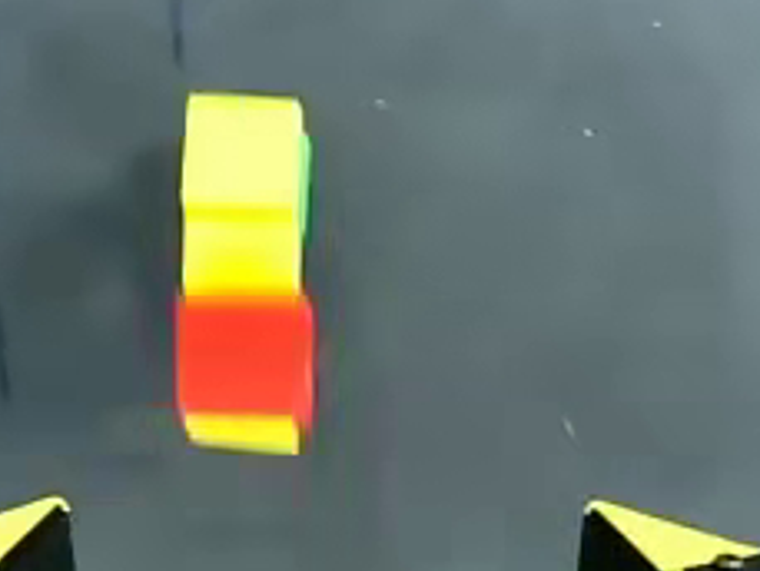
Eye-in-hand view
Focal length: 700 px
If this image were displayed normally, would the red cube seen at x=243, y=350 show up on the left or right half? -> Left.
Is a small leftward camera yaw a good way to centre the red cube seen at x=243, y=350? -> Yes.
